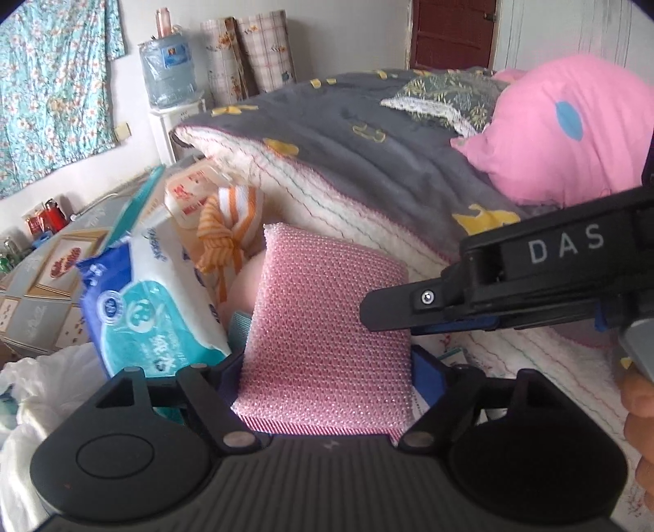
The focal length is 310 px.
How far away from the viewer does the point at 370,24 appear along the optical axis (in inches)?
61.87

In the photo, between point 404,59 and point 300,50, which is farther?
point 404,59

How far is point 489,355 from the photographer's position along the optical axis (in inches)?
7.59

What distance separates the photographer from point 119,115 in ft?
3.664

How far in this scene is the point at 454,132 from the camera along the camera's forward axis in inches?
16.81

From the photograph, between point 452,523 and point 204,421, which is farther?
point 204,421

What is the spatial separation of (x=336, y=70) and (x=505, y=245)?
2.133 meters

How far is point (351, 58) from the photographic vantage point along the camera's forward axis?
169.0 cm

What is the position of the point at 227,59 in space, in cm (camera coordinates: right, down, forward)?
(-51.5, -112.2, 118.3)

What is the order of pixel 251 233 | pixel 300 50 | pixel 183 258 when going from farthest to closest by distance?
pixel 300 50 > pixel 251 233 > pixel 183 258

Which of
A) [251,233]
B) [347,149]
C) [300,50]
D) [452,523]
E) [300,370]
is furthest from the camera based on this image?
[300,50]

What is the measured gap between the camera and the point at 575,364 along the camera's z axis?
175mm

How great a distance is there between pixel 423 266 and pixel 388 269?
0.291ft

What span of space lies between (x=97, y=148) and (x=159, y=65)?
537 millimetres

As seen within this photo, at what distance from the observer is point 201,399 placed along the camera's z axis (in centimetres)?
7.8

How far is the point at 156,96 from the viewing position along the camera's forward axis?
1.084m

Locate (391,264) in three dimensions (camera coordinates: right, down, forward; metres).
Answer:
(0.033, -0.009, 0.159)

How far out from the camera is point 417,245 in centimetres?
24.0

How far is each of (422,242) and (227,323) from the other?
0.540ft

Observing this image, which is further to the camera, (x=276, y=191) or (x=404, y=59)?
(x=404, y=59)

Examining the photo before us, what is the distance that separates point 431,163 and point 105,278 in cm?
35.9

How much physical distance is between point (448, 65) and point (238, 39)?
157.6 cm

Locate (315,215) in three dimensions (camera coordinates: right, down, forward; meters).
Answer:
(-0.013, -0.061, 0.278)
